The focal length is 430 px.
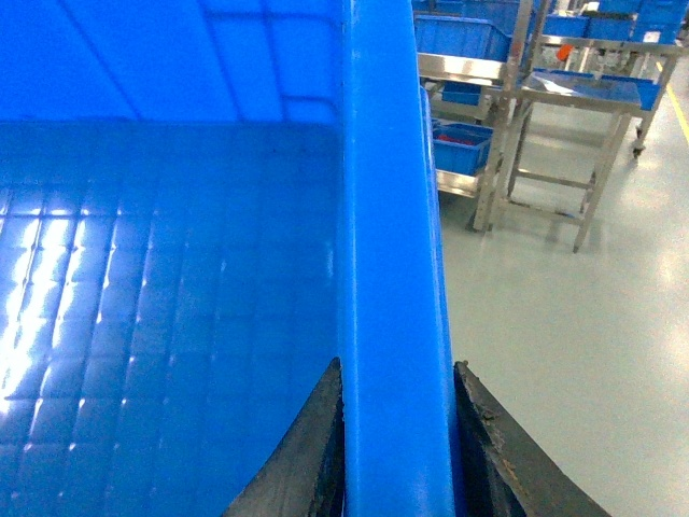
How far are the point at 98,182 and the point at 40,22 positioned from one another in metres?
0.09

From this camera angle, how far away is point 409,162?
8.7 centimetres

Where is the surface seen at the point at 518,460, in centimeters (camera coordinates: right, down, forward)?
(2.6, 3.0, 6.8)

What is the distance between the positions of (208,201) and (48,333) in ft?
0.37

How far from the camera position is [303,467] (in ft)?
0.21

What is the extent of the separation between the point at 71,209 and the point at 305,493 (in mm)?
267

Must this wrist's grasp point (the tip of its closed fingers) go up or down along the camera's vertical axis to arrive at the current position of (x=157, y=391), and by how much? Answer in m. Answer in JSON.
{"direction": "down", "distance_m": 0.041}

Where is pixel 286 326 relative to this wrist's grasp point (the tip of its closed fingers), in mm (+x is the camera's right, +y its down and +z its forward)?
(-44, 9, 132)

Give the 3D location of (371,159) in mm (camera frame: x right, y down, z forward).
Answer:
(4, -22, 88)

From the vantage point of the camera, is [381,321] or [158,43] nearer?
[381,321]

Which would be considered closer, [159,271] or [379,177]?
[379,177]

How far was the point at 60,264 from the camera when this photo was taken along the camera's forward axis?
0.819 feet

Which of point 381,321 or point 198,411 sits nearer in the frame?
point 381,321

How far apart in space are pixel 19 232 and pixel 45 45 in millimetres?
106

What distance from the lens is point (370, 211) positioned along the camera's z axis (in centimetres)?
8.3

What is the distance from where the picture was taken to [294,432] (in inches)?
2.76

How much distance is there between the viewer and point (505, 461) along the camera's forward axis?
67 millimetres

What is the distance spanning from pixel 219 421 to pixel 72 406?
7.7 cm

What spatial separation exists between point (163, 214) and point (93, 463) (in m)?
0.14

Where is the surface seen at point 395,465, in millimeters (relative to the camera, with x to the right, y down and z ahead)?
(7, 31, 67)

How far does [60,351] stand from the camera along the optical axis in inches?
9.09

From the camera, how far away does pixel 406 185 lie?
85 millimetres

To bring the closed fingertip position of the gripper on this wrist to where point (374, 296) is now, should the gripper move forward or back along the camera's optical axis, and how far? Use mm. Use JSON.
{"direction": "back", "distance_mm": 23}

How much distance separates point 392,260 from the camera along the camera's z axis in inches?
3.14

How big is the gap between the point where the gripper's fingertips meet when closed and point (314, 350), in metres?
0.13
